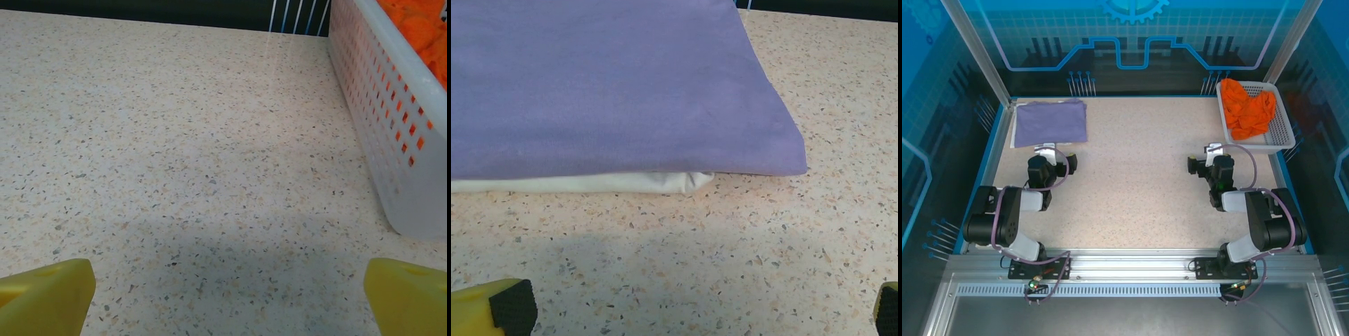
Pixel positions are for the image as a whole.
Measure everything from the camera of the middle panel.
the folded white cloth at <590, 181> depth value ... 199 millimetres
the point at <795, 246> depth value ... 195 millimetres
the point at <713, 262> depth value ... 186 millimetres
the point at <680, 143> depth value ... 199 millimetres
